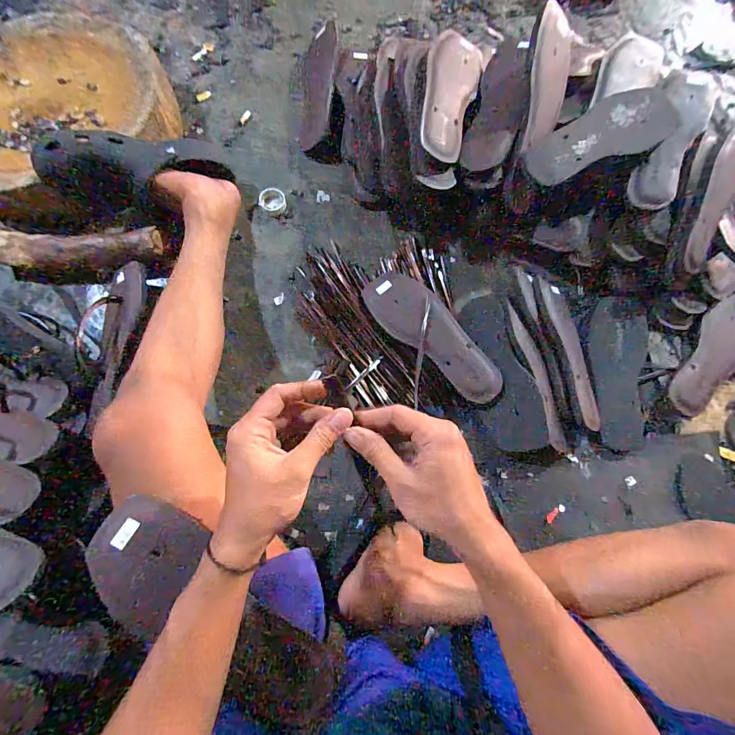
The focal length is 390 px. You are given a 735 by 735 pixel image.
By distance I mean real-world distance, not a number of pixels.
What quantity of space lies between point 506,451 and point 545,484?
0.236 ft

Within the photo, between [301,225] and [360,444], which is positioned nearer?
[360,444]

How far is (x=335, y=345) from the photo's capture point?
606 mm

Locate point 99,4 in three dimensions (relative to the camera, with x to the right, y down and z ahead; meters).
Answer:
(-0.522, -0.707, 0.753)

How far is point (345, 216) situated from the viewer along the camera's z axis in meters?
0.656

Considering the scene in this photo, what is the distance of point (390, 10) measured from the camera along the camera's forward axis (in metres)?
0.796

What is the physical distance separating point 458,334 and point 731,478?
48.0cm

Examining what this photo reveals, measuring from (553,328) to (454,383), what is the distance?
0.577 feet

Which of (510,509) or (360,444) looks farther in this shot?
(510,509)

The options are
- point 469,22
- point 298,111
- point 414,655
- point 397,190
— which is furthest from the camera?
point 469,22

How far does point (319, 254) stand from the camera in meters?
0.644

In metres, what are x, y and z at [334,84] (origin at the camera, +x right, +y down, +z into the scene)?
(-0.055, -0.469, 0.640)

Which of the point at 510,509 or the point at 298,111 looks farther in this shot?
the point at 298,111

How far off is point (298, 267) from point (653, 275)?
56.2 cm

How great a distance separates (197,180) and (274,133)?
21.2 centimetres

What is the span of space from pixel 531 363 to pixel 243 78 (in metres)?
0.741

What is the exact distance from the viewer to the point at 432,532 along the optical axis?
28.2 cm

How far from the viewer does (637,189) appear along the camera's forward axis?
572mm

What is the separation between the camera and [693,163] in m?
0.567

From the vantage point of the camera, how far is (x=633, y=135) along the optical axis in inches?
22.04

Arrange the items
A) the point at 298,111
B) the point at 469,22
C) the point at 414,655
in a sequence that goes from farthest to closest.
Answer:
1. the point at 469,22
2. the point at 298,111
3. the point at 414,655

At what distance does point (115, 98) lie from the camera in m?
0.610

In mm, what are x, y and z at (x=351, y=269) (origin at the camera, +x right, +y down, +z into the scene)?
(-27, -161, 638)
